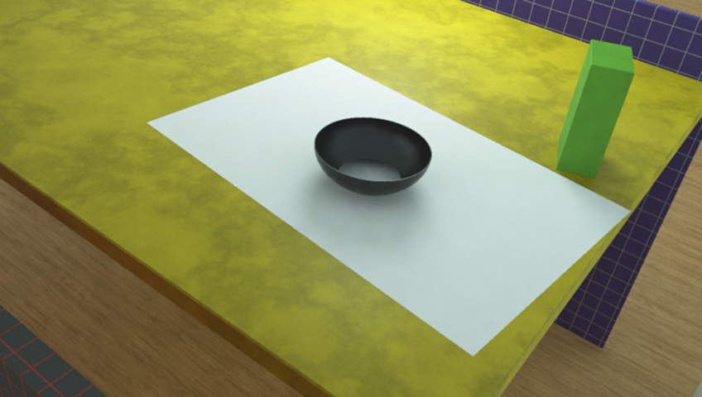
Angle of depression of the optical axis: 36°
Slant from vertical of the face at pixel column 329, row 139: 29°
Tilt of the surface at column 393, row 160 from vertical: 53°
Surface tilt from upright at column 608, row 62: 90°
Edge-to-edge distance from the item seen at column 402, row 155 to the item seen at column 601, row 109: 193 millimeters
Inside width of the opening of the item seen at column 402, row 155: 147 millimeters
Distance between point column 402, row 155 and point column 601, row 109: 262 millimeters
